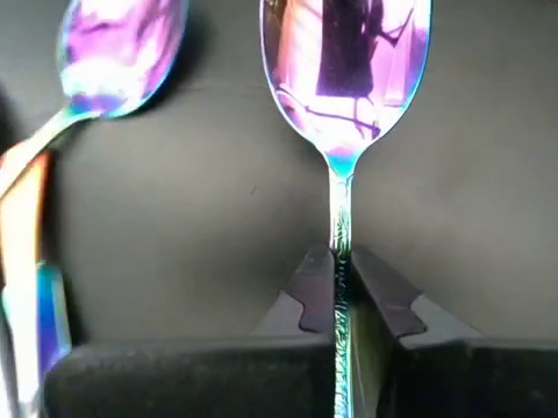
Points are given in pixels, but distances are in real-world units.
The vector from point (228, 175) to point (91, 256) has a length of 6 cm.
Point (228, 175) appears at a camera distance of 15 cm.
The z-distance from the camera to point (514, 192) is 14 cm.
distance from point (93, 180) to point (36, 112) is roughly 4 cm
